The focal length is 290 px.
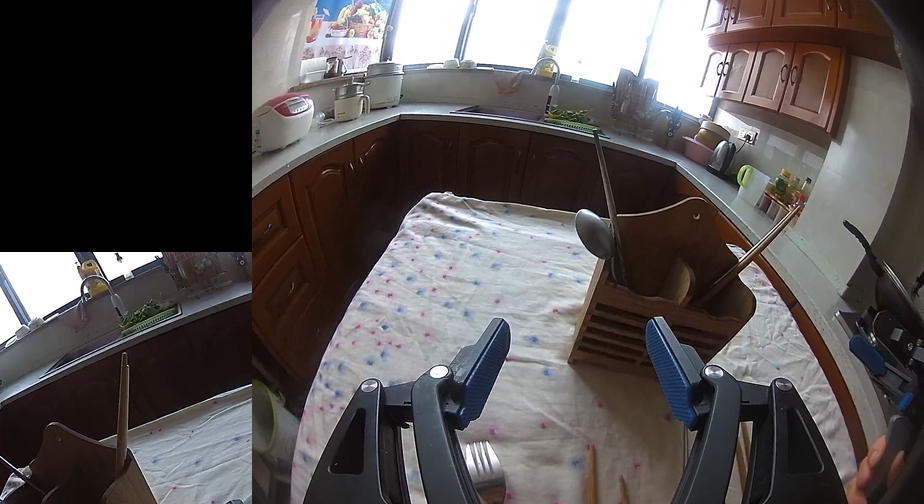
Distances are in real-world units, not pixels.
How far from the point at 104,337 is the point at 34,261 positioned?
86.9cm

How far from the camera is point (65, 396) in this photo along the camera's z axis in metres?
1.432

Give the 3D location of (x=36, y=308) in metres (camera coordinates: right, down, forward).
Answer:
(-0.678, -0.553, 2.087)

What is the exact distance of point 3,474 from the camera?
132.6cm

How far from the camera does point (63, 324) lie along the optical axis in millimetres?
1862

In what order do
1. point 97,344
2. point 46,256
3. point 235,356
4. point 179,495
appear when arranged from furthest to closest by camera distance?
point 46,256
point 97,344
point 235,356
point 179,495

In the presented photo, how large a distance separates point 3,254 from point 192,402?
1.782m

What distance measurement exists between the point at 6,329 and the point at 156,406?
146.9cm

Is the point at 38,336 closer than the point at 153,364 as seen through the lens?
No

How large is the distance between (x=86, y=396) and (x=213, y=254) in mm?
1017

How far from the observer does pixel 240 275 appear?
1418 millimetres

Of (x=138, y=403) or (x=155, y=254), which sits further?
(x=155, y=254)

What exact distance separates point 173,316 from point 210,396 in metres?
0.412

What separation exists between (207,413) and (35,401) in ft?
3.757

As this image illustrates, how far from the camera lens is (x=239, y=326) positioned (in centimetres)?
116.0

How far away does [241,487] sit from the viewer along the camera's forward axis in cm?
32.0

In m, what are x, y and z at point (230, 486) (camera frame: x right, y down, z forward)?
(0.136, 0.135, 0.332)

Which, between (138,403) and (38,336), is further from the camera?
(38,336)

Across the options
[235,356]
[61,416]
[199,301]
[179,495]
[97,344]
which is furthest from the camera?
[97,344]

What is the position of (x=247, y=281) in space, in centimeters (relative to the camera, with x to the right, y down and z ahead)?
(65.0, -53.8, 138.3)

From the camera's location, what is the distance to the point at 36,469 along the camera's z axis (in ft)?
1.024

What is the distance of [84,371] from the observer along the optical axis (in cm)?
136.3

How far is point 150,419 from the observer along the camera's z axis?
4.647 feet
